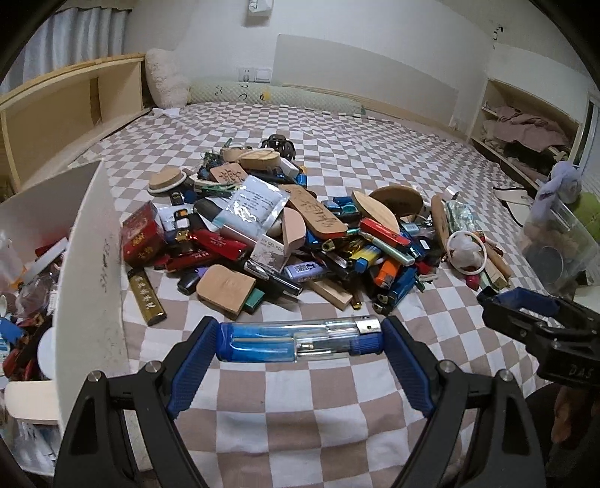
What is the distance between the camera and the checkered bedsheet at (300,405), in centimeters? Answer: 16 centimeters
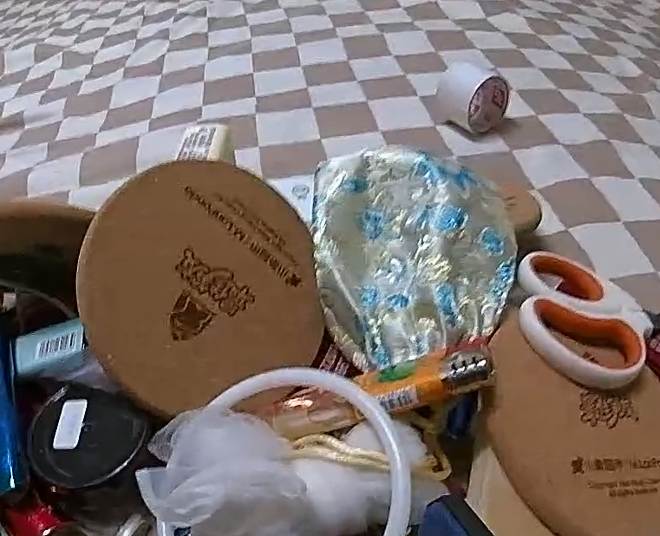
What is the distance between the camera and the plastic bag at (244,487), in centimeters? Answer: 13 centimeters
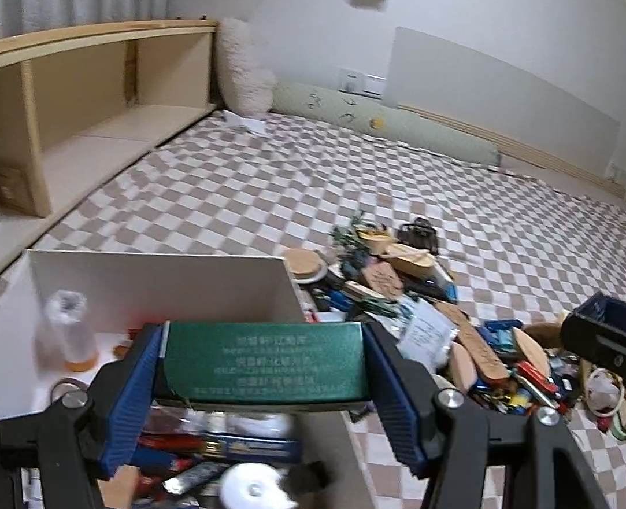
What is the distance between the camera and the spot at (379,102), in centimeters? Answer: 125 centimeters
